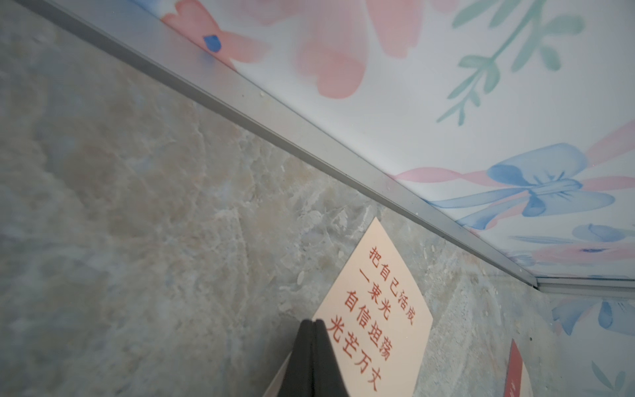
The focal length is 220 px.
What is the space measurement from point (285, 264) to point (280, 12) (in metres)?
0.103

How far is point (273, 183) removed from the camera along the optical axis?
0.105 metres

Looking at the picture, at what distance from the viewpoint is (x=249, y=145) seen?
10.2 cm

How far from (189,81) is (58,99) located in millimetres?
40

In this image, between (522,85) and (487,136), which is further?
(487,136)

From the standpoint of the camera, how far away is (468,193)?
0.214 metres

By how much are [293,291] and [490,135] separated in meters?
0.156

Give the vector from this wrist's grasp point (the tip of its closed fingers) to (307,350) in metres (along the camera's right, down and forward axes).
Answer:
(-0.002, -0.004, -0.021)

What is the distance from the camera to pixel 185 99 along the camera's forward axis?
0.088 meters

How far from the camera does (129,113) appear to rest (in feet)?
0.249

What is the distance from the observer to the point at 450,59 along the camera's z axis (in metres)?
0.106

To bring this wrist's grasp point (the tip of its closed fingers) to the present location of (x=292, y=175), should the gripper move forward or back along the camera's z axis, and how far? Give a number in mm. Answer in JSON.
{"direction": "forward", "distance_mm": 18}

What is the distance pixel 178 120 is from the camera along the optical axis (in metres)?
0.085

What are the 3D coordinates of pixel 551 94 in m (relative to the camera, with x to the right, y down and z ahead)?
(0.125, -0.053, 0.116)

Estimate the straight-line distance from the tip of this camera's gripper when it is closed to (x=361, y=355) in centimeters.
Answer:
4.3

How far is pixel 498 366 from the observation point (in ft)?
0.783

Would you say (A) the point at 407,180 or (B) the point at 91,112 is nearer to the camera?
(B) the point at 91,112

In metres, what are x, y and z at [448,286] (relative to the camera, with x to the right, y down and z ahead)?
(0.122, 0.071, 0.199)

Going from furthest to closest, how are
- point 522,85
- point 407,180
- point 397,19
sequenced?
point 407,180, point 522,85, point 397,19

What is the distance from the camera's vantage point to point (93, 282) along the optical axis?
0.207 feet

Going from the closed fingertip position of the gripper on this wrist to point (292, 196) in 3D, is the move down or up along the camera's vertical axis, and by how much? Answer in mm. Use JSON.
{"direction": "up", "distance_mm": 53}

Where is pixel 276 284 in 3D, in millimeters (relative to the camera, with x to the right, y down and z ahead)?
(-16, 33, 96)

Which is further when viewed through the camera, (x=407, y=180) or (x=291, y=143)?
(x=407, y=180)

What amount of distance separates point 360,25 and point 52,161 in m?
0.118

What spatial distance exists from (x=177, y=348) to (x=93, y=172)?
0.058 meters

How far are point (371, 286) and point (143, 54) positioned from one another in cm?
14.9

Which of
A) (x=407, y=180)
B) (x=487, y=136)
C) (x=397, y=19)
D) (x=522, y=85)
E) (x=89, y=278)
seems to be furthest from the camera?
(x=407, y=180)
